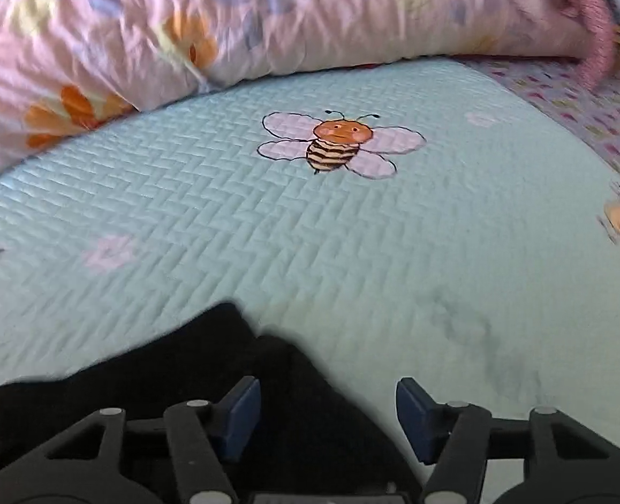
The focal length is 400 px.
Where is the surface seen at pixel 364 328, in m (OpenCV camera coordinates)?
(0.038, 0.053, 0.276)

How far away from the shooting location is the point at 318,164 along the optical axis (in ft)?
1.353

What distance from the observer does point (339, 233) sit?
34.2cm

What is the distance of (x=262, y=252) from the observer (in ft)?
1.071

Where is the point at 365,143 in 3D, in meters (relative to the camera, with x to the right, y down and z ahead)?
(0.063, -0.124, 0.443)

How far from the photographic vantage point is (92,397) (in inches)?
8.82

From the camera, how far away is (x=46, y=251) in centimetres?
33.2

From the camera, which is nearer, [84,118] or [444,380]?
[444,380]

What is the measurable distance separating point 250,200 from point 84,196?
0.193 m

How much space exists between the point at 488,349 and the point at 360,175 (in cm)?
21.6

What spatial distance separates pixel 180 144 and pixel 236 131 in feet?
0.225

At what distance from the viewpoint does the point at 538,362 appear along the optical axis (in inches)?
9.95

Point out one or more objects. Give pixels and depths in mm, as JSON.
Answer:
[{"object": "black garment", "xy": [142, 370], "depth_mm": 245}, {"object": "embroidered bee", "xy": [338, 142], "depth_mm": 444}, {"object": "bedspread", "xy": [436, 262], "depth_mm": 320}, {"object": "floral duvet", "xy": [114, 22], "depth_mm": 428}]

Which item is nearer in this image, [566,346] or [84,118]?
[566,346]

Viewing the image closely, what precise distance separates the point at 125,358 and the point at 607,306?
404 millimetres

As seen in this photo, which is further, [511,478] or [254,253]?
[254,253]

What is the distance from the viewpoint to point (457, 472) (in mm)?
57

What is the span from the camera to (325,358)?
260 mm
